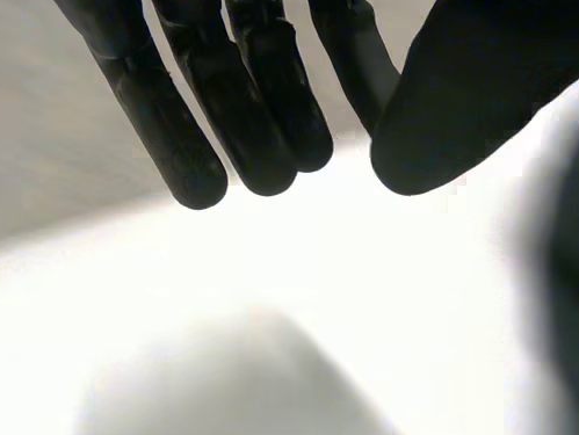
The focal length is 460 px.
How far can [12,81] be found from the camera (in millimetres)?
488

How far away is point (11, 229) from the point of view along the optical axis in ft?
1.72

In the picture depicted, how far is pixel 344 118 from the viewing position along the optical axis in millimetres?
645

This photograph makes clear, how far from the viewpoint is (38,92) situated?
499 mm

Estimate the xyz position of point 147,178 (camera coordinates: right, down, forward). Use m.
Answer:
(-0.172, -0.048, 0.565)

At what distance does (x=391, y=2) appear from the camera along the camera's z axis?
62.8 cm

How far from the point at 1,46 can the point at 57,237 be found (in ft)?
0.67

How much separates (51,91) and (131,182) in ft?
0.43

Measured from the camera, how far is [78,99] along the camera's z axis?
1.691 ft

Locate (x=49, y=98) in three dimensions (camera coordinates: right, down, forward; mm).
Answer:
(-261, -130, 505)

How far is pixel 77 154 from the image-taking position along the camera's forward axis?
529 mm

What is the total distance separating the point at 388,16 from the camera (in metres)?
0.63

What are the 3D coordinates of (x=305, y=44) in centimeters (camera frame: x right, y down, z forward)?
(2.2, -23.1, 59.8)

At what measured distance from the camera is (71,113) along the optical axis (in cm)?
51.6

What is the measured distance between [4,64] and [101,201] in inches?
6.79
